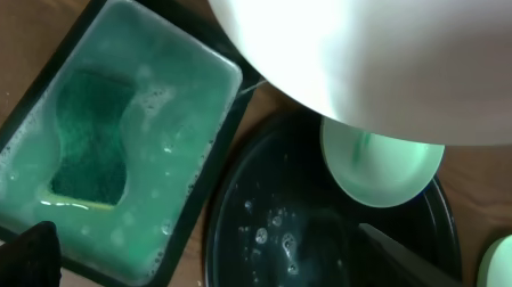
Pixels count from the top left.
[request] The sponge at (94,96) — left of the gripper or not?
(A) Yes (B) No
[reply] A
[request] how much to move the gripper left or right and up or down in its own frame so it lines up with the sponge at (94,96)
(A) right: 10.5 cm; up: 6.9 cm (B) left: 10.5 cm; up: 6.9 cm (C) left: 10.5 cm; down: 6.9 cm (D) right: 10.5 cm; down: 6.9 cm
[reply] C
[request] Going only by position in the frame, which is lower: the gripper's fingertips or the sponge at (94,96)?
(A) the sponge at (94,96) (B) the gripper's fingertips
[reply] B
